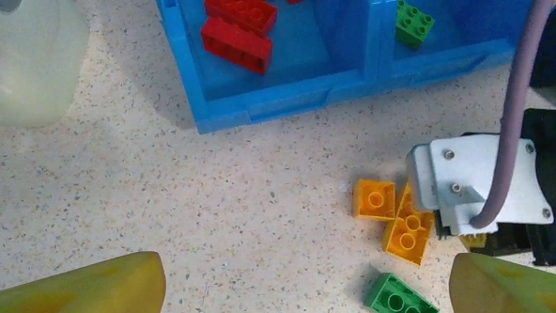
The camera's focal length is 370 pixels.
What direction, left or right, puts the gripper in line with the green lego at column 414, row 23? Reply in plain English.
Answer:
Right, that's it.
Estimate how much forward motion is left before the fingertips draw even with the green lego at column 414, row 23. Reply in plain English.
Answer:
12.5 inches along the approach axis.
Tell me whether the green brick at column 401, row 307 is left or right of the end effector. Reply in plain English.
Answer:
I'd say right.
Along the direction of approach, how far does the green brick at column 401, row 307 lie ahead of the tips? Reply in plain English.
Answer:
4.9 inches or so.
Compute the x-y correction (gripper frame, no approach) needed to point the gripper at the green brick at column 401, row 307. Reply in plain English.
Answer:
Move 2.9 inches right and 6.7 inches down.
